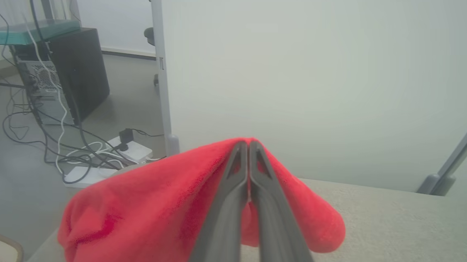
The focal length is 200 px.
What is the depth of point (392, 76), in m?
0.564
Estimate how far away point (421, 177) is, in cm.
73.1
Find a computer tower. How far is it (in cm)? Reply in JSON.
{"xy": [73, 63], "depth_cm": 108.4}
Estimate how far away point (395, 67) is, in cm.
55.0
